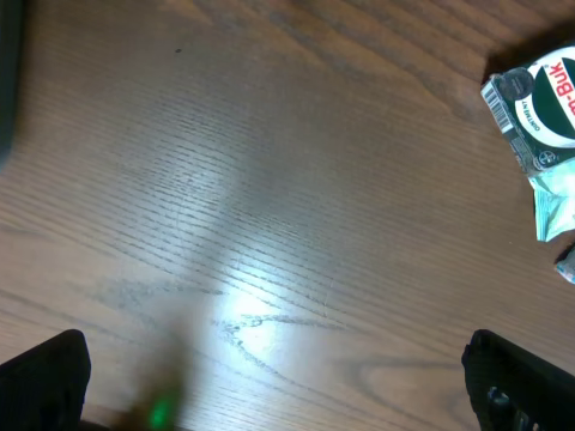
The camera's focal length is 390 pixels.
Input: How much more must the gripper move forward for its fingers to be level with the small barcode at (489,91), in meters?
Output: Close to 0.169 metres.
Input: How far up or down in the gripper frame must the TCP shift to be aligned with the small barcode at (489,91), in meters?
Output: Roughly 0.038 metres up.
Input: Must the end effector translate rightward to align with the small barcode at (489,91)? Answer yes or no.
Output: Yes.
